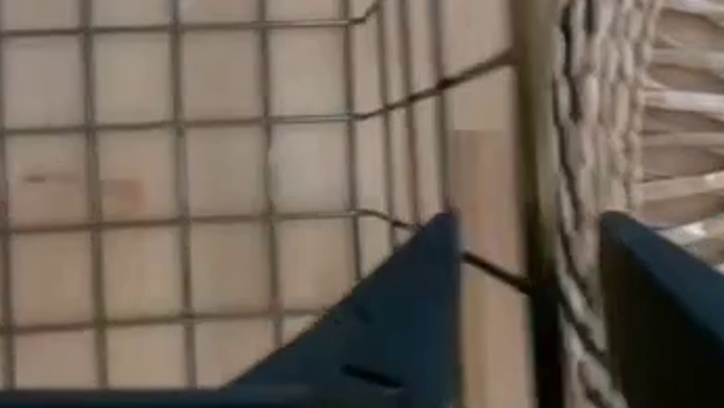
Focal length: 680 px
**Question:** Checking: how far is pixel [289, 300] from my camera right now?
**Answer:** Maybe 212 mm.

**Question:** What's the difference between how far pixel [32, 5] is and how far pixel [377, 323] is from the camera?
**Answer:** Close to 140 mm.

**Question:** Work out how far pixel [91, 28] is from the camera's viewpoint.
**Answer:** It's roughly 210 mm from the lens.

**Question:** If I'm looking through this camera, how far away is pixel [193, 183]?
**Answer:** Around 211 mm.

